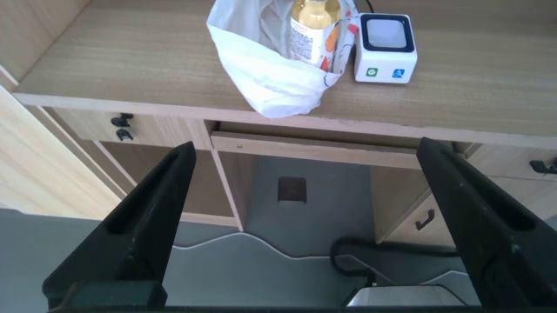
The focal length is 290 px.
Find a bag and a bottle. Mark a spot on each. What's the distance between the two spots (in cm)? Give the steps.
Bag: at (281, 83), depth ≈ 41.4 cm
Bottle: at (316, 13), depth ≈ 37.0 cm
Gap in the image plane ≈ 9.3 cm
Depth gap = 41.4 − 37.0 = 4.4 cm
Distance = √(gap in the image plane² + depth gap²) = √(9.3² + 4.4²) = 10.3 cm
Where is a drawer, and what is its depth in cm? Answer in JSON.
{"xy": [155, 130], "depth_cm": 55.1}
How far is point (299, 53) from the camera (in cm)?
42.3
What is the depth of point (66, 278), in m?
0.07
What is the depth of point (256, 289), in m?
0.97
